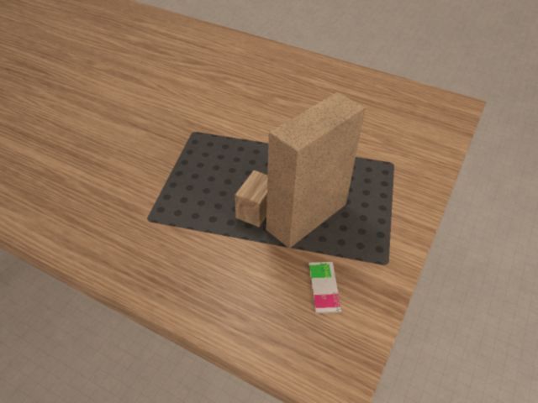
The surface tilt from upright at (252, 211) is 0°.
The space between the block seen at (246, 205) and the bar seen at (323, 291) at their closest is 10.0 cm.
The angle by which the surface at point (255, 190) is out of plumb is 90°.
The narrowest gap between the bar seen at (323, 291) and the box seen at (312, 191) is 3.9 cm.
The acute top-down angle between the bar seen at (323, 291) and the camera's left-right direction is 87°.
